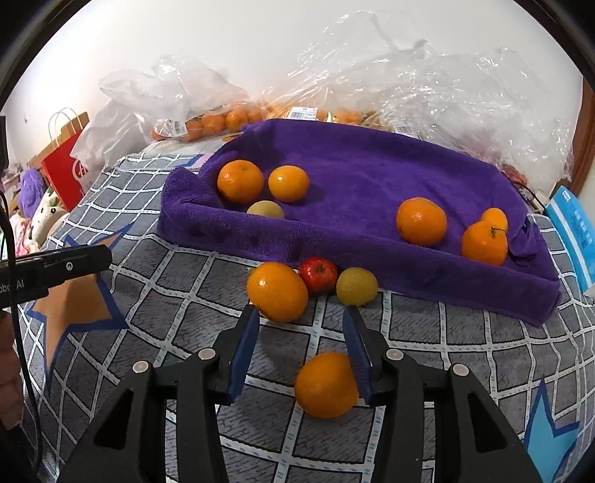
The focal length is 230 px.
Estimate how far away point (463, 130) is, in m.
0.222
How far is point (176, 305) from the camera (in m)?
0.134
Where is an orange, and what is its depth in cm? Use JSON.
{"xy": [325, 385], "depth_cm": 8.8}
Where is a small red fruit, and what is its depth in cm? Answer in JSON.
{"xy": [318, 274], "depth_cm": 13.4}
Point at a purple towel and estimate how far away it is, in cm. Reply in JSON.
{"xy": [353, 163], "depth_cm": 25.0}
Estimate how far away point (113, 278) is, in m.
0.142
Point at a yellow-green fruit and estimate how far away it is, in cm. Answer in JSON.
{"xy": [356, 287], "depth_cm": 12.9}
